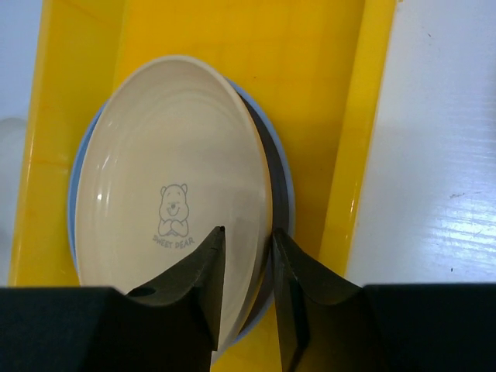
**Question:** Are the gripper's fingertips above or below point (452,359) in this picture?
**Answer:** In the picture, the gripper's fingertips are above point (452,359).

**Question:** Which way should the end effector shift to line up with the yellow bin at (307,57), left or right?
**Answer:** Easy: right.

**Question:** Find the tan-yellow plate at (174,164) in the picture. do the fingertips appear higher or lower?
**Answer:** In the picture, the fingertips appear lower than the tan-yellow plate at (174,164).

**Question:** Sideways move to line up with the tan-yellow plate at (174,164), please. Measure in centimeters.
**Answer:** Probably 5.2 centimeters left.

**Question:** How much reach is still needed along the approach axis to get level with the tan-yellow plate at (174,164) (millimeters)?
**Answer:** Roughly 74 millimeters.

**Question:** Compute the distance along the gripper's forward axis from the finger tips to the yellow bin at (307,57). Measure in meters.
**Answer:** 0.106 meters more.

